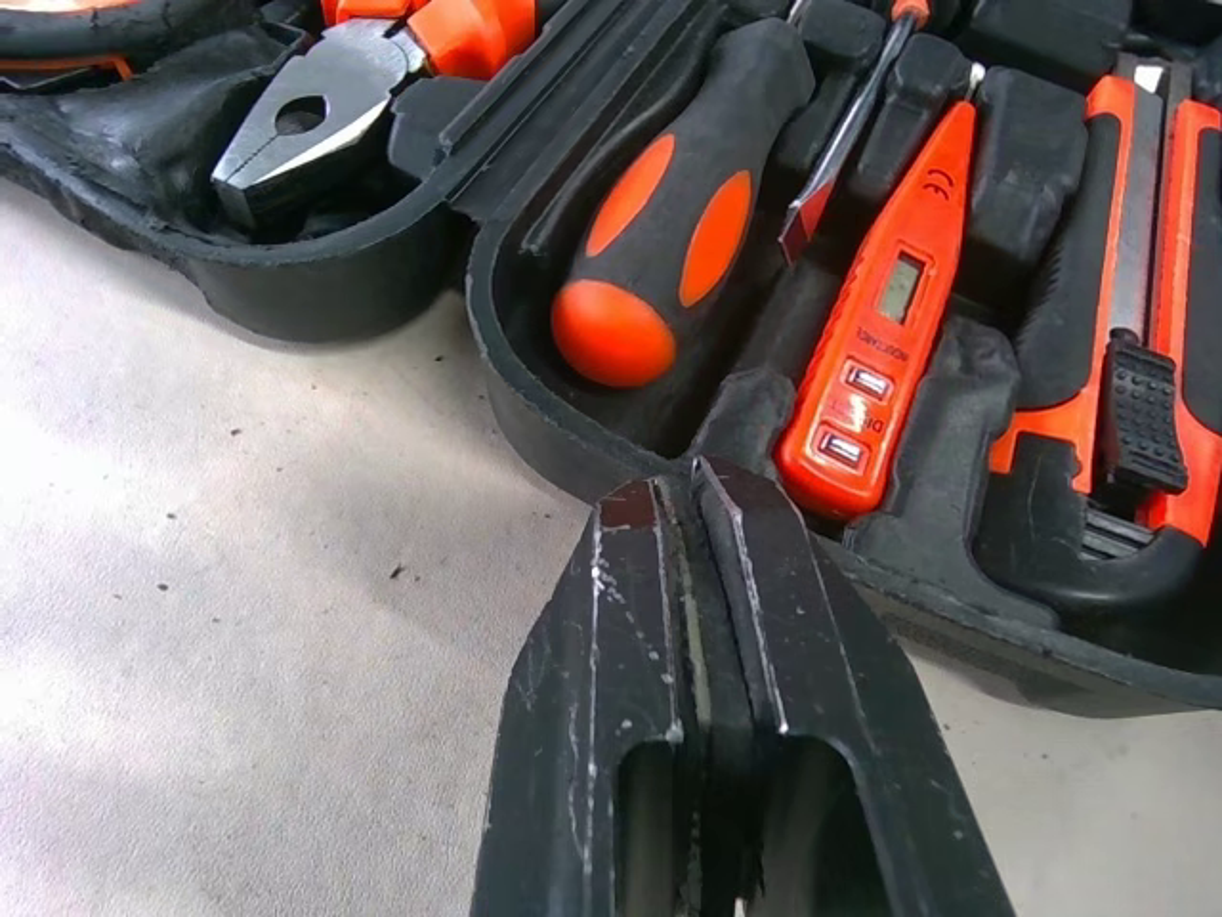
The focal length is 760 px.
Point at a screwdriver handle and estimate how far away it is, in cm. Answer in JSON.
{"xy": [659, 249], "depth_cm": 11.8}
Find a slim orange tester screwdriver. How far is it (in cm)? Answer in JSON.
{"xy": [837, 444], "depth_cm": 11.2}
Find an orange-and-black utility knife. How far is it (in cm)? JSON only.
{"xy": [1100, 505], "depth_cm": 11.7}
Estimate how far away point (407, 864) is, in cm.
9.6
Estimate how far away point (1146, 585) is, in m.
0.105
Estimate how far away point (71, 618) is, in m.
0.105
